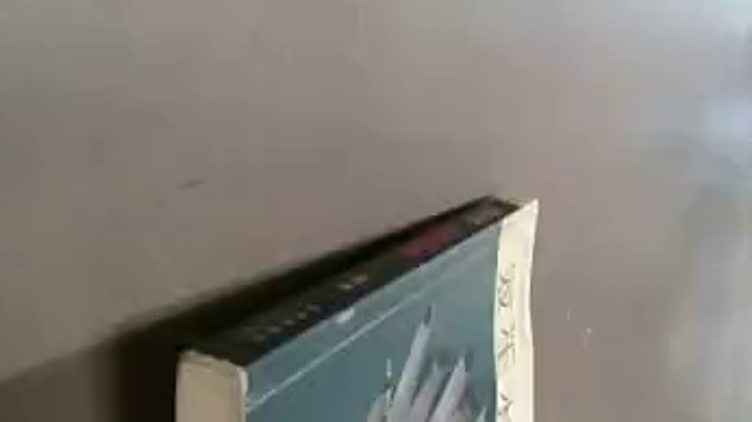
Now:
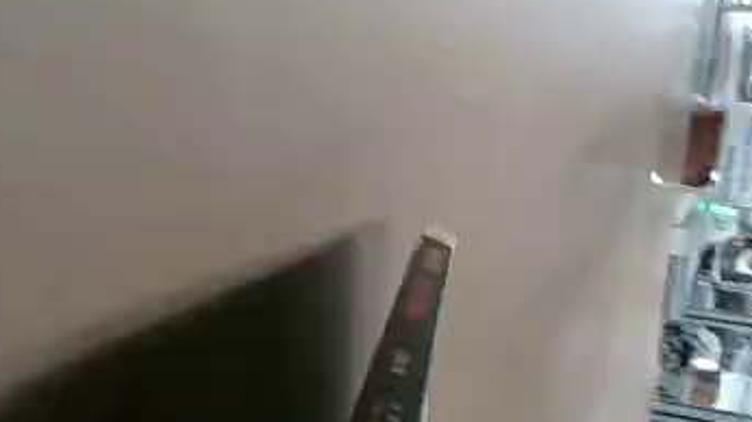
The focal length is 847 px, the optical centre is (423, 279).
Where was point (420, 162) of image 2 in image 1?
[550, 105]
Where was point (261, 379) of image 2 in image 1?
hidden
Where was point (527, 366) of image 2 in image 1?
[646, 331]
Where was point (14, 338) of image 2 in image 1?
[248, 200]
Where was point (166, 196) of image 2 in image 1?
[354, 98]
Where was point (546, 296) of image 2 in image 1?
[662, 263]
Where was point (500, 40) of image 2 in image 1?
out of view
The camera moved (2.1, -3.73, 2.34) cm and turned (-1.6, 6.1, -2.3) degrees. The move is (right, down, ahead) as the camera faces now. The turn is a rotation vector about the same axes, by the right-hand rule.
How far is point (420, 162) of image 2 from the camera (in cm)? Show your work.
Same point in image 1: (550, 105)
Lens distortion: small
Corrected for the turn = (550, 105) rotated by (1.6, -6.1, 2.3) degrees = (467, 86)
Shift in y = 86 - 162 = -76 px
Pixels from centre = 86 - 279 = -193 px
Depth = (focal length * move down - pixels from centre * move ahead) / shift = (847 * (-3.73) - (-193) * 2.34) / (-76) = (-3159.31 - (-451.62)) / (-76) = -2707.69 / (-76) = 35.6 cm
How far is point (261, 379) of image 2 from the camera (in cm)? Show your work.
Same point in image 1: hidden, so can't triangulate
Estimated depth ~ 25.9 cm
